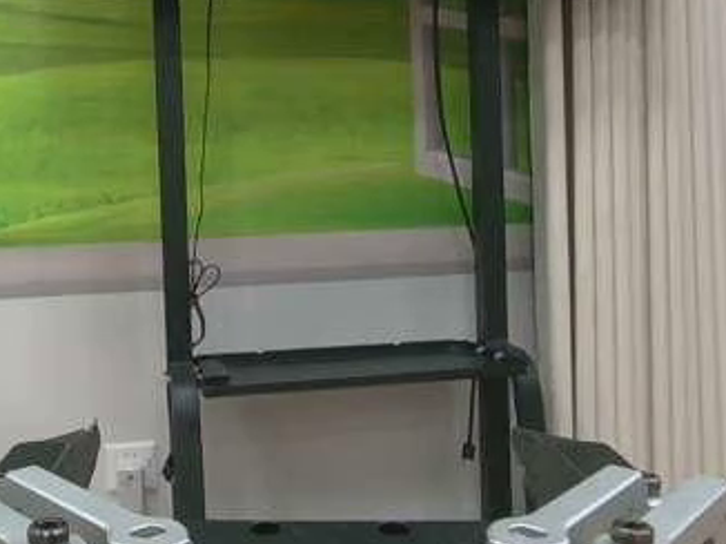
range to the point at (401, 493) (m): 1.6
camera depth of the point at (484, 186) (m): 1.5
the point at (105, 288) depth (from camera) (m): 1.4
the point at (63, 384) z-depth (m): 1.4
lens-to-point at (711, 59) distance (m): 1.5
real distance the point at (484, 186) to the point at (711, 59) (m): 0.4
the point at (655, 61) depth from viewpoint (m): 1.5
